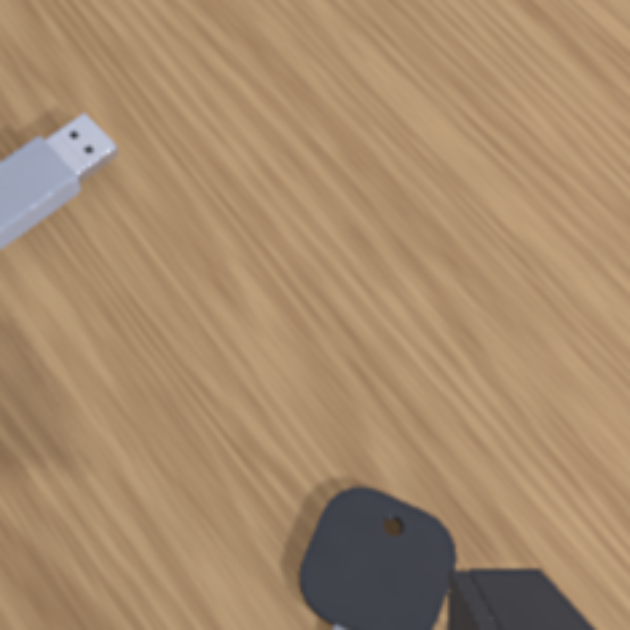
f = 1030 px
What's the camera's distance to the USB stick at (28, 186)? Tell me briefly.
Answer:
Close to 219 mm.
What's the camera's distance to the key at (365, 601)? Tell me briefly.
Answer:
Estimated at 198 mm.
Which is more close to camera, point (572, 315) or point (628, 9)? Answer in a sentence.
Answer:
That's point (572, 315).
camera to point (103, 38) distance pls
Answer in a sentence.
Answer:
It's 246 mm away.
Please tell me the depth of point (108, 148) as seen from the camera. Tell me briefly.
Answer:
227 mm, roughly.
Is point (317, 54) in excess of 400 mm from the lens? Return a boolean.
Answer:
false
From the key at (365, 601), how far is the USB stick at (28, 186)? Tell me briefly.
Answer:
Roughly 111 mm in a straight line.
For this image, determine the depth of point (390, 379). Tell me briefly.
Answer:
Roughly 219 mm from the viewpoint.
